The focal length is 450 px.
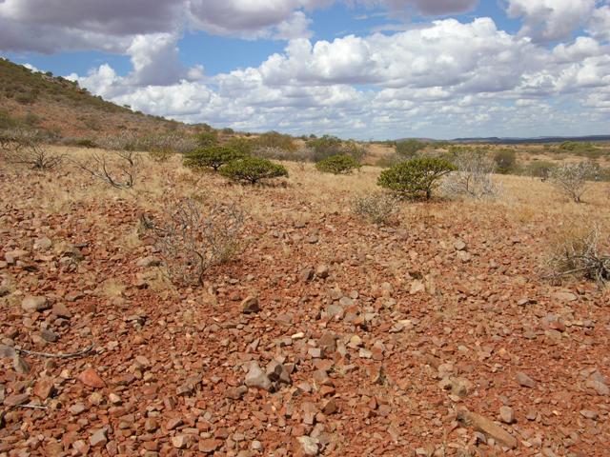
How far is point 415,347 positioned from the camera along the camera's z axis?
4355 mm

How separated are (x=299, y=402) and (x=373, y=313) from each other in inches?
64.1

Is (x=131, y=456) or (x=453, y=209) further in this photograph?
(x=453, y=209)

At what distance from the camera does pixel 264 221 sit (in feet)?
25.7

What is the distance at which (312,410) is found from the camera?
3.45 meters

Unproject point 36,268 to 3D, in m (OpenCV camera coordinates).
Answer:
(-3.09, 0.47, 5.15)

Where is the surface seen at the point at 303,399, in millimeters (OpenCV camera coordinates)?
(-12, 1384, 3615)

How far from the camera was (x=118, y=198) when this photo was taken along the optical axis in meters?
8.11

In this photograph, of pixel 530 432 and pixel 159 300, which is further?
pixel 159 300

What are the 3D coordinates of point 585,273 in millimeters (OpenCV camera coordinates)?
(3659, 590, 5824)

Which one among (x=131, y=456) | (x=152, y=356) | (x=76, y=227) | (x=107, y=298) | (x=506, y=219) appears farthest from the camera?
(x=506, y=219)

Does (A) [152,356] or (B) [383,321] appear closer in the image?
(A) [152,356]

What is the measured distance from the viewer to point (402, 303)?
17.1 feet

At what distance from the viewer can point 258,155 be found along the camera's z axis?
2352 cm

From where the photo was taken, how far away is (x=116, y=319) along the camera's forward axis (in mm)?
4426

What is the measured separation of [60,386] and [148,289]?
1.68 meters

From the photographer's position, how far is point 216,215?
25.9ft

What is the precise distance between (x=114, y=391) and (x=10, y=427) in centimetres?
69

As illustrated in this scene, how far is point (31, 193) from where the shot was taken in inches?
313

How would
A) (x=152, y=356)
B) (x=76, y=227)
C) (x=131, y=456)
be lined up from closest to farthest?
(x=131, y=456)
(x=152, y=356)
(x=76, y=227)

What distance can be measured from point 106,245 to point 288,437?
3986 mm

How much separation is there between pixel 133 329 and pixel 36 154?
29.6ft

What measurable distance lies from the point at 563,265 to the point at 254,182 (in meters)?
7.89
